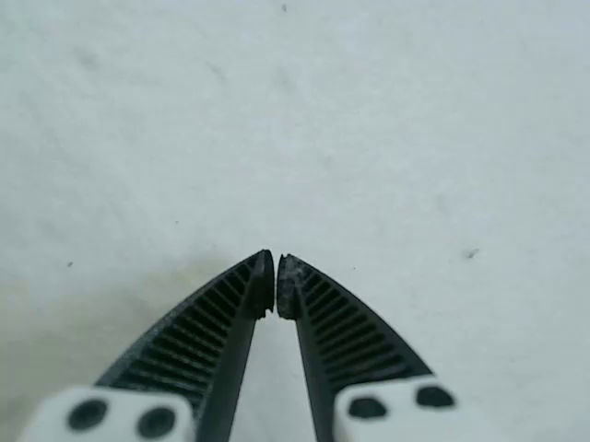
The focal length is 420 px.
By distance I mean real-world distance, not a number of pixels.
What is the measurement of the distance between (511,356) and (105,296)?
0.17 metres

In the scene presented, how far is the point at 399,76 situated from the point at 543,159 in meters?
0.08

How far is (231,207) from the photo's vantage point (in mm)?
153

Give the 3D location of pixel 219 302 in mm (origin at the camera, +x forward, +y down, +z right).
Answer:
(110, 23, -18)

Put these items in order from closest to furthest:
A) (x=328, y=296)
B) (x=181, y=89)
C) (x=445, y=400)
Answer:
(x=445, y=400) < (x=328, y=296) < (x=181, y=89)

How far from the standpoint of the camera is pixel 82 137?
0.14 m

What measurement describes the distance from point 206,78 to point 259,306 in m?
0.09

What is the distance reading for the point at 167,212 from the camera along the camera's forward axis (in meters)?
0.15

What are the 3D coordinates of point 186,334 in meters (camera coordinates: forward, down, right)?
(0.097, 0.028, -0.024)

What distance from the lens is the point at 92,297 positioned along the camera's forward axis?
5.51 inches

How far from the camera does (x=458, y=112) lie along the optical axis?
18.0cm

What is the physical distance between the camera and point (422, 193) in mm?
174

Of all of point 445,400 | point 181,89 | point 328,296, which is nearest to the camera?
point 445,400

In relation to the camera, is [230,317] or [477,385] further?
[477,385]

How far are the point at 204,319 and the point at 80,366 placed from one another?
6.4 centimetres

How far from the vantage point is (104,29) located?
0.15 m

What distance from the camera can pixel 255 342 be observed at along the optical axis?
0.15 m

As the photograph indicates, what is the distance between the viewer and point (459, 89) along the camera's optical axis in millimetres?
181

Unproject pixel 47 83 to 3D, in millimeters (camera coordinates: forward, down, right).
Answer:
(143, -45, -82)

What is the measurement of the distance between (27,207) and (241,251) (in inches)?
2.82

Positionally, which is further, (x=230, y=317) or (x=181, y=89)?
(x=181, y=89)

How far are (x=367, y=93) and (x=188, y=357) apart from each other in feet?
0.41

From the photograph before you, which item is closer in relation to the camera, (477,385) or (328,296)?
(328,296)
